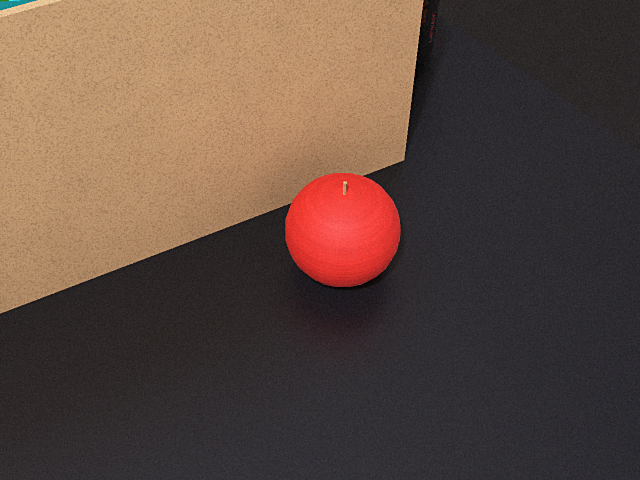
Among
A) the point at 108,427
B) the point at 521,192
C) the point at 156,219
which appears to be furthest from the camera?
the point at 521,192

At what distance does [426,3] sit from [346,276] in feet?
0.852

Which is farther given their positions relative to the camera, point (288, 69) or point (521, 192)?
point (521, 192)

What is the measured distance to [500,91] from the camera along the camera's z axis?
76.6cm

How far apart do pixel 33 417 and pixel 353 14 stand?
1.045 ft

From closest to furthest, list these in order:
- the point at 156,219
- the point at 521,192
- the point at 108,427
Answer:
the point at 108,427
the point at 156,219
the point at 521,192

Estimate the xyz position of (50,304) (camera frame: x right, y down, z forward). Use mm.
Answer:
(-181, 43, 620)

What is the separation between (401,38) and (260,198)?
15.0cm

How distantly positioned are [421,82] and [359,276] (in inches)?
9.46

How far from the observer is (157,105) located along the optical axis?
0.554m

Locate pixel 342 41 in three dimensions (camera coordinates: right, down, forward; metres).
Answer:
(0.014, -0.127, 0.591)

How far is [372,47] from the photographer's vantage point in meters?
0.609

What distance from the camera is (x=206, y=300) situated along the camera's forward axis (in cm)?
62.5

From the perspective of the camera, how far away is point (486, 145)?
0.725m

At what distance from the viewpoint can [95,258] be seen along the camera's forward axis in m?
0.622

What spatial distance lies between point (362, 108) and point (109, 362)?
0.243 m

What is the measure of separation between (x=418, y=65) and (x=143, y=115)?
12.15 inches

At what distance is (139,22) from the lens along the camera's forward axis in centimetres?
50.6

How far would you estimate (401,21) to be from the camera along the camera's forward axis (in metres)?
0.605

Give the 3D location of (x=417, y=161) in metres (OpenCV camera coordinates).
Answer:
(0.075, -0.061, 0.713)

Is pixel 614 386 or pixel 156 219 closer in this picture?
pixel 614 386

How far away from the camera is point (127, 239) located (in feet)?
2.049

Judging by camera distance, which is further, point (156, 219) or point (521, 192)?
point (521, 192)
